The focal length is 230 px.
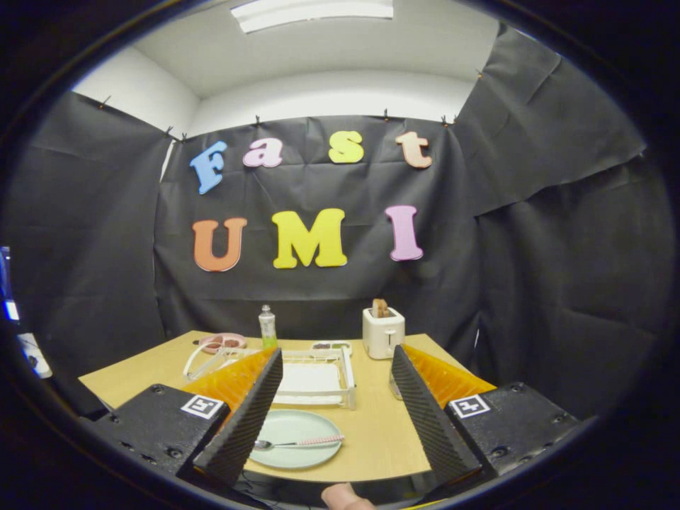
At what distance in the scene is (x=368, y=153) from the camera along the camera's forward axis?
108.0 cm

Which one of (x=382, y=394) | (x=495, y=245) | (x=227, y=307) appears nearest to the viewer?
(x=382, y=394)

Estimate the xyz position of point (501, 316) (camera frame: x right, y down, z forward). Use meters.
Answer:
(0.731, 0.311, 0.801)

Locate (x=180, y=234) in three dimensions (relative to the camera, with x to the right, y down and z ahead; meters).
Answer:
(-0.861, -0.132, 1.007)

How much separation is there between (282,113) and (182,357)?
1.619 m

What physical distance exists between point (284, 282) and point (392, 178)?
781 millimetres

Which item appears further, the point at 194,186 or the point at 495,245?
the point at 194,186

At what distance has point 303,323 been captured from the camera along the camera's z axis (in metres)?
1.019

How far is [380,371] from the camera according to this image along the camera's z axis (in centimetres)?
60.0

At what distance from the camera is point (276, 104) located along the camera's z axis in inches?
48.12

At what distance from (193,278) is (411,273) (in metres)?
1.105

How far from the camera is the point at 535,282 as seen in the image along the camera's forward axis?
0.607m

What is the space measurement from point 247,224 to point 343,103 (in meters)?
1.108

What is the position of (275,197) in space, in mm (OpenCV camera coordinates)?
(-317, -326, 1057)

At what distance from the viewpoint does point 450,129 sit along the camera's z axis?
1.070 m

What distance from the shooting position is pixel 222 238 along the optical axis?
1.038 m

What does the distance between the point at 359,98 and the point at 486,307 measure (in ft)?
5.426

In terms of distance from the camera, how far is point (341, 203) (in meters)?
1.067

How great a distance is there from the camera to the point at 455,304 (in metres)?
1.025

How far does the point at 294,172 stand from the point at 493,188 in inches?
38.30

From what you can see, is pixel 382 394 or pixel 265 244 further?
pixel 265 244

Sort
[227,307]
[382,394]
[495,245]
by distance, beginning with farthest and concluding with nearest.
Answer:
[227,307] → [495,245] → [382,394]

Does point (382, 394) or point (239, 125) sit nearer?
point (382, 394)
